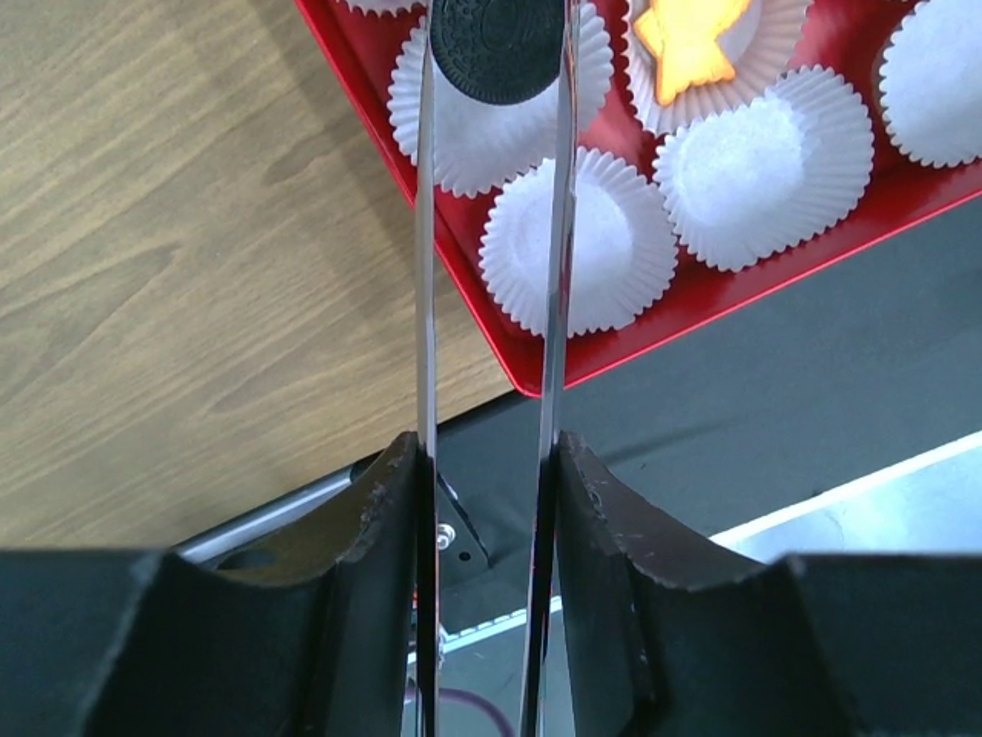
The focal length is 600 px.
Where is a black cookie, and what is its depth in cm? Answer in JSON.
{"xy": [494, 46], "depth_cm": 12.4}
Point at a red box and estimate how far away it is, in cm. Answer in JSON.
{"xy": [721, 300], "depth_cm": 22.1}
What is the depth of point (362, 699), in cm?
7.8
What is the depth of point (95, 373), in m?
0.284
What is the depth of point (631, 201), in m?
0.236
